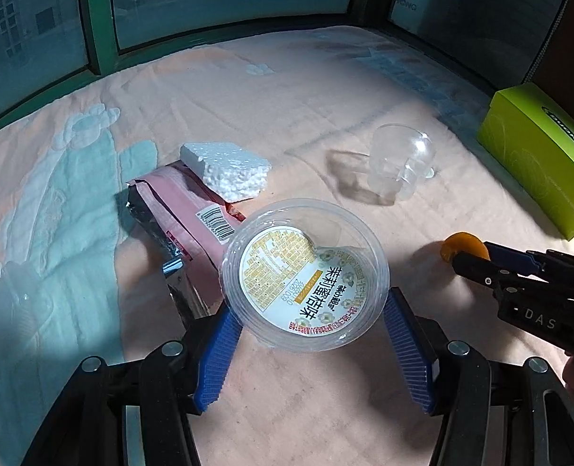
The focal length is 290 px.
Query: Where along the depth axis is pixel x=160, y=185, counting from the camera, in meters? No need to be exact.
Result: 0.20m
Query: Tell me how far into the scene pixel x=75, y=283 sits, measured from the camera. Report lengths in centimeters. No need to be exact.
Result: 18cm
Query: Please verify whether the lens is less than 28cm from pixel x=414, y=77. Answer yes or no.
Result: No
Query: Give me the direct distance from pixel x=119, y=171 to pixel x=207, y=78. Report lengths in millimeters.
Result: 190mm
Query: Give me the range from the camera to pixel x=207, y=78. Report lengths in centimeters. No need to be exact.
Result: 35cm
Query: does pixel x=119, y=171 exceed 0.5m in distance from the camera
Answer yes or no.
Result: No
